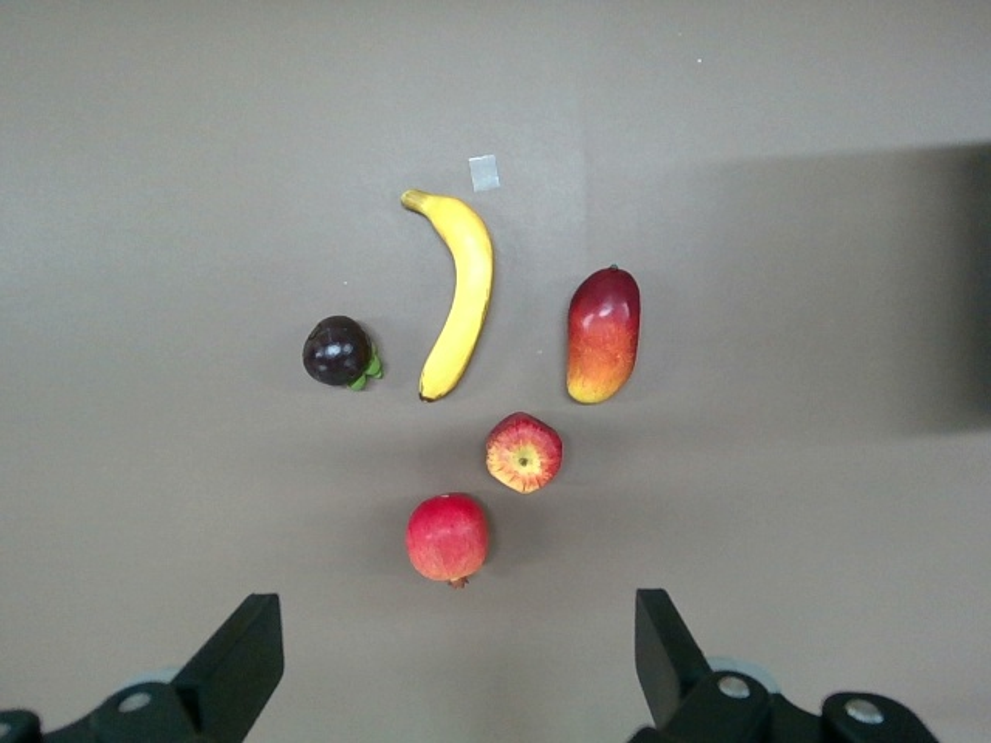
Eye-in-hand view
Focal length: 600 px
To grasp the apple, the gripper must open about 2.6 in.
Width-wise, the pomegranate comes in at 3.0 in.
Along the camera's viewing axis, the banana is 20.9 in out.
